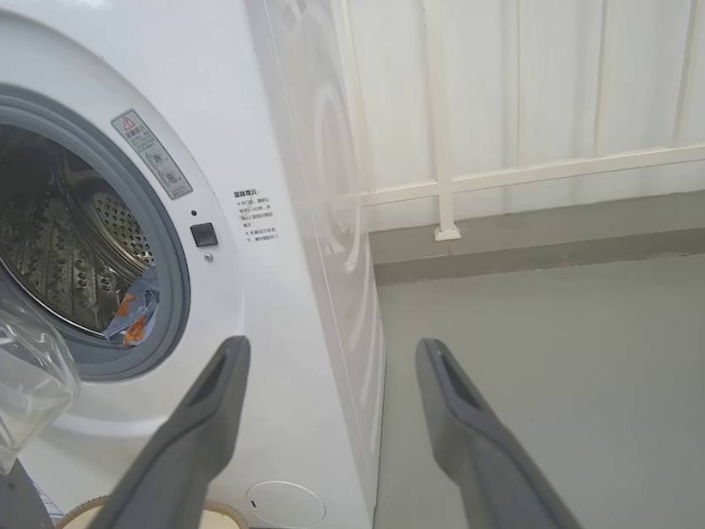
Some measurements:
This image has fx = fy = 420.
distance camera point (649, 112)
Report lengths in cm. 119.0
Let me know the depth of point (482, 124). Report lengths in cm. 124.7
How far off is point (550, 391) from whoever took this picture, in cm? 76.8
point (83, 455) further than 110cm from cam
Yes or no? no
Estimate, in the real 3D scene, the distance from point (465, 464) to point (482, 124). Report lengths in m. 1.290
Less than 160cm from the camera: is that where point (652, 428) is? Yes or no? yes
